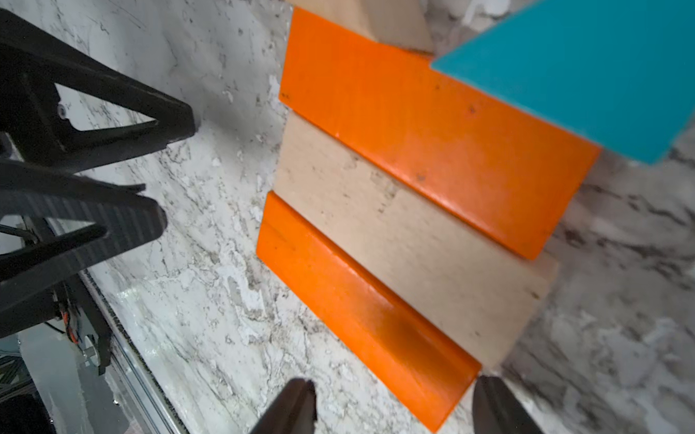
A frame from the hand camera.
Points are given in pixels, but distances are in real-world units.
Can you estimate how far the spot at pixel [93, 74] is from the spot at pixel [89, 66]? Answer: 0.4 centimetres.
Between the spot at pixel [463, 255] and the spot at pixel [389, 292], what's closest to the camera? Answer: The spot at pixel [463, 255].
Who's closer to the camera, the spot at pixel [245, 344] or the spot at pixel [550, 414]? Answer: The spot at pixel [550, 414].
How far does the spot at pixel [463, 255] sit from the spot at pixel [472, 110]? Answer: 3.3 centimetres.
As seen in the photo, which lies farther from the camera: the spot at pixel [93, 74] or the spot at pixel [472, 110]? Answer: The spot at pixel [93, 74].
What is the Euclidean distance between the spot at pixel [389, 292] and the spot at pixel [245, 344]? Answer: 12.0 centimetres.
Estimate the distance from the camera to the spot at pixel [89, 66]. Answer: 14.1 centimetres.
